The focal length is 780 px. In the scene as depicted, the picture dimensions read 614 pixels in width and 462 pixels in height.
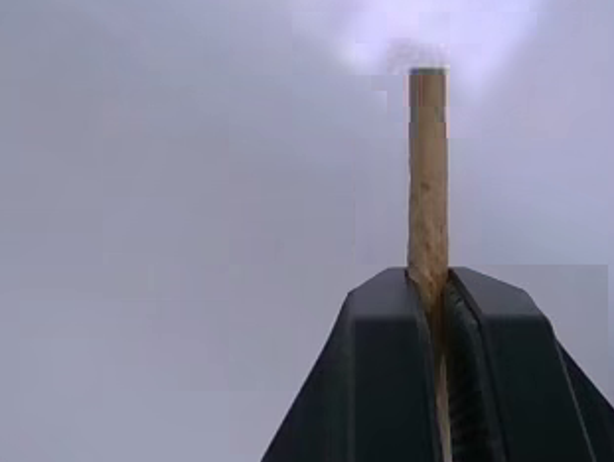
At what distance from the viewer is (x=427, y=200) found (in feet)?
0.322

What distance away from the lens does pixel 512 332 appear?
0.076m

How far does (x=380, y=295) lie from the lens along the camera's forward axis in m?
0.085

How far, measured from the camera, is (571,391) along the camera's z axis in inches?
2.76

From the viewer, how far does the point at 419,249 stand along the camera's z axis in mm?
96

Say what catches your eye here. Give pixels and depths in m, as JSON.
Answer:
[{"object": "wooden chopstick", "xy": [425, 174], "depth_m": 0.099}]

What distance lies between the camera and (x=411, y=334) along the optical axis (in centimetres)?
7.5

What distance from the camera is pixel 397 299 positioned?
0.083 metres

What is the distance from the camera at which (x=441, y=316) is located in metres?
0.091

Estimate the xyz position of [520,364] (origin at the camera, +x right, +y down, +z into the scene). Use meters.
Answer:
(0.020, 0.013, 0.073)
